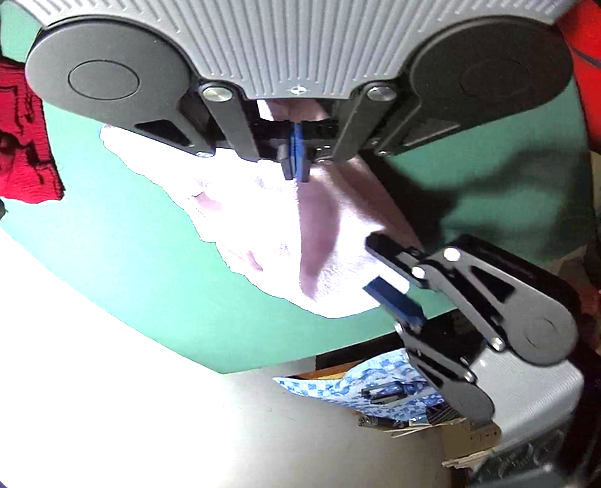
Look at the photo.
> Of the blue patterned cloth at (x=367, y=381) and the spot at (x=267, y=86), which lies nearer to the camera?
The spot at (x=267, y=86) is in front.
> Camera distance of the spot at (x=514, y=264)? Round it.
It's 11 centimetres away.
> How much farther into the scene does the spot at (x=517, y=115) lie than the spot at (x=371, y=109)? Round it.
The spot at (x=517, y=115) sits 9 centimetres further back.
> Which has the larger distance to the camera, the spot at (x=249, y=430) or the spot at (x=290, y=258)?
The spot at (x=249, y=430).
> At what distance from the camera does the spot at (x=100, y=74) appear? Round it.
That's 4 centimetres.
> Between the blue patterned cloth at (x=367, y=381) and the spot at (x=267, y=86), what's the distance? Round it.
Straight line: 66 centimetres.
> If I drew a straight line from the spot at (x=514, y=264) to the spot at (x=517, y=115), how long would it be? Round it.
Looks like 13 centimetres.
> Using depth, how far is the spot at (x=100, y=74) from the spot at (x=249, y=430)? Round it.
I get 78 centimetres.
